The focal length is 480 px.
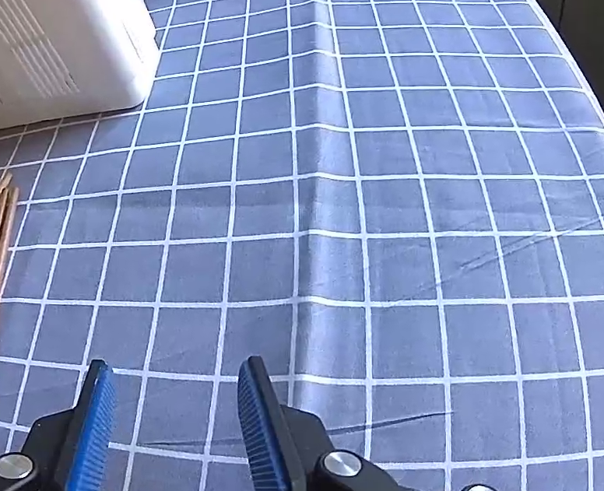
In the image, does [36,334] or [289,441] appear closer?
[289,441]

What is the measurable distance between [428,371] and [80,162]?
0.609 feet

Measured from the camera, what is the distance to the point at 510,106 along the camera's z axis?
0.208 m

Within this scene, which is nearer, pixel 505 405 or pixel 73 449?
pixel 73 449

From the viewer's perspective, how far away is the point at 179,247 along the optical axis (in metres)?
0.185

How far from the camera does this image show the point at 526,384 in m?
0.144

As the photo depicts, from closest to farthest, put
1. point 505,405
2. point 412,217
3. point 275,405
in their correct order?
point 275,405, point 505,405, point 412,217

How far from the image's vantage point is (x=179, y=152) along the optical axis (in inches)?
8.33

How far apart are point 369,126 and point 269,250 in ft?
0.247

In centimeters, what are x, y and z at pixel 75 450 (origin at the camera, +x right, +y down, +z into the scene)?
(-3.9, 3.8, 7.5)

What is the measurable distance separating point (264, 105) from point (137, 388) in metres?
0.140

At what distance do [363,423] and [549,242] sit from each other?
99 mm

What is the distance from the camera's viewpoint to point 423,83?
0.220 meters

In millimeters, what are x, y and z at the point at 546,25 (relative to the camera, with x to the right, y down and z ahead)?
(156, -128, 241)

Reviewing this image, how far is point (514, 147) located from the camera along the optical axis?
0.195 metres

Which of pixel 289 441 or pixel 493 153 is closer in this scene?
pixel 289 441

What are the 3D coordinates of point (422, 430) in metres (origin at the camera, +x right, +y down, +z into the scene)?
(0.040, 0.056, 0.140)

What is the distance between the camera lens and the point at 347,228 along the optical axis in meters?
0.182

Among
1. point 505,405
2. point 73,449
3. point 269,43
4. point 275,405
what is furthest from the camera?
point 269,43

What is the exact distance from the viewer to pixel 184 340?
16.3 cm

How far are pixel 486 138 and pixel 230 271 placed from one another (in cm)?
12.6

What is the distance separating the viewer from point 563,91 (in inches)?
8.31

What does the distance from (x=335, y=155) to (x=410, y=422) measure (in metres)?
0.111
